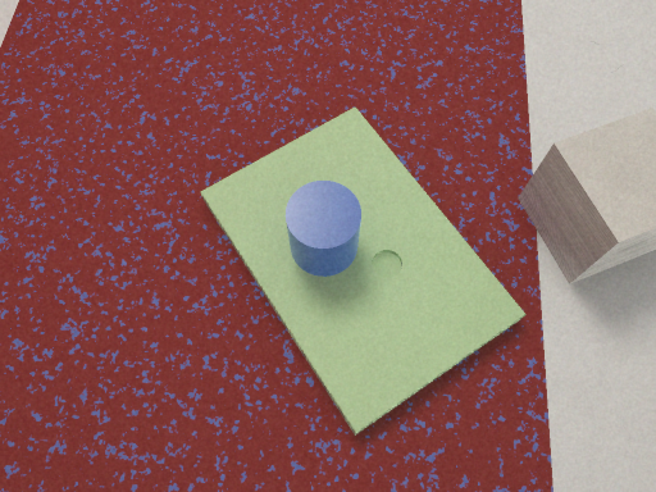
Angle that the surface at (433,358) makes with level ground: 0°
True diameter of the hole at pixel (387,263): 0.015 metres
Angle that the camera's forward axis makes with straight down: 23°
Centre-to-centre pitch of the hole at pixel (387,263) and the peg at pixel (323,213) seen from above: 0.034 metres
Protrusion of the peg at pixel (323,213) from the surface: 0.036 metres
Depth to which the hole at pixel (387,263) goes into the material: 0.003 metres
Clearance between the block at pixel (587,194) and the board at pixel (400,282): 0.035 metres
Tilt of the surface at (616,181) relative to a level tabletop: 0°
